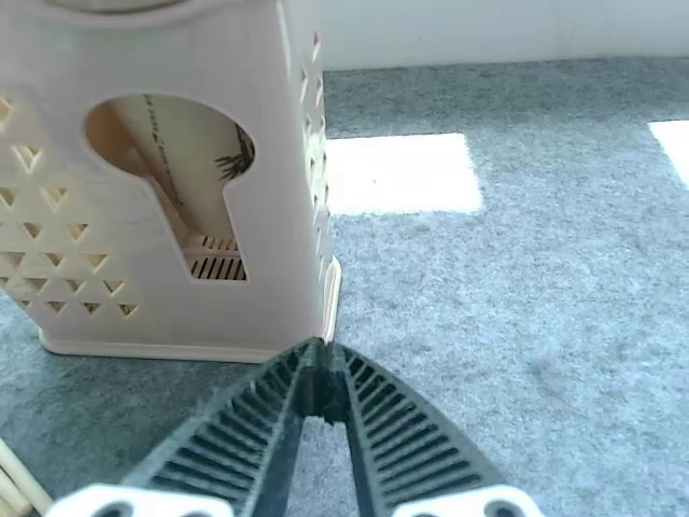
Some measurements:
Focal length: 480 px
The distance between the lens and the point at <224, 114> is 13.5cm.
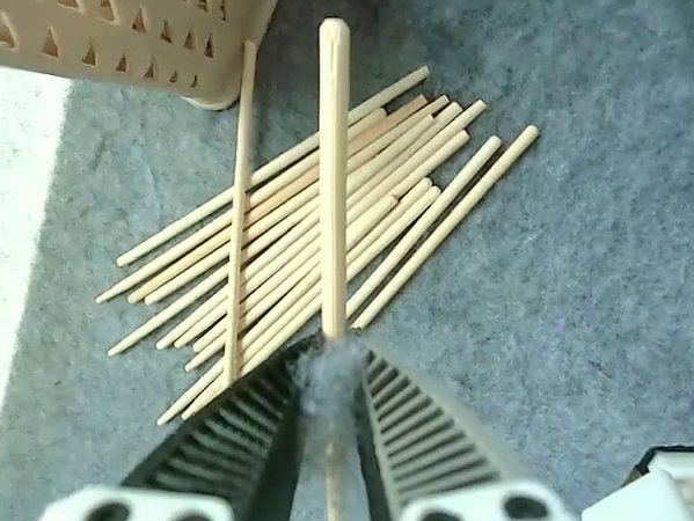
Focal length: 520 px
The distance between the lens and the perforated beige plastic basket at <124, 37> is 17.5cm.
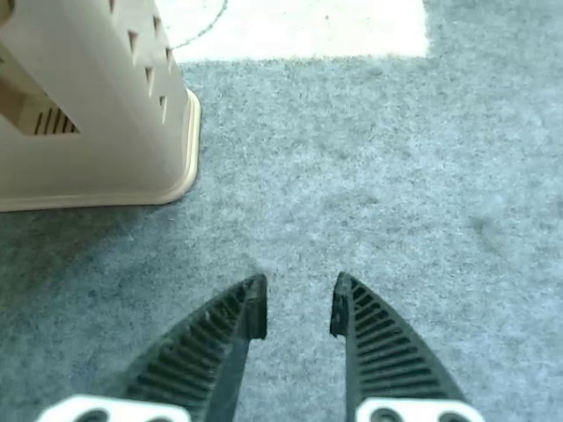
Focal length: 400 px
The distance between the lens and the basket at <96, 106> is 13.2cm.
